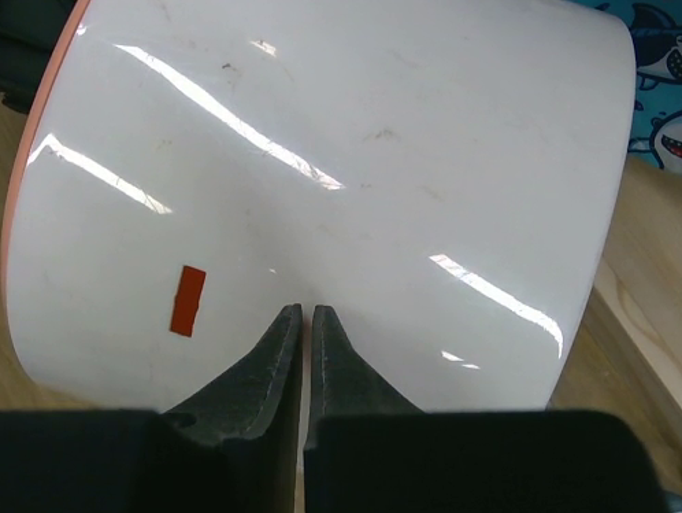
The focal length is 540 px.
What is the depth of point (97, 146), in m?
0.152
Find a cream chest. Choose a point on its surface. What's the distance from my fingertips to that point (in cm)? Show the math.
Where the fingertips would meet: at (307, 318), depth ≈ 14.9 cm
Cream chest: at (340, 148), depth ≈ 15.0 cm
Ahead = object depth − fingertip depth = 15.0 − 14.9 = 0.1 cm
Right of the fingertips ≈ 0.9 cm
Down from the fingertips ≈ -4.7 cm
Total distance = √(ahead² + right² + down²) = √(0.1² + 0.9² + (-4.7)²) = 4.8 cm
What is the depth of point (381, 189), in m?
0.148
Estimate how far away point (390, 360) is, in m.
0.150
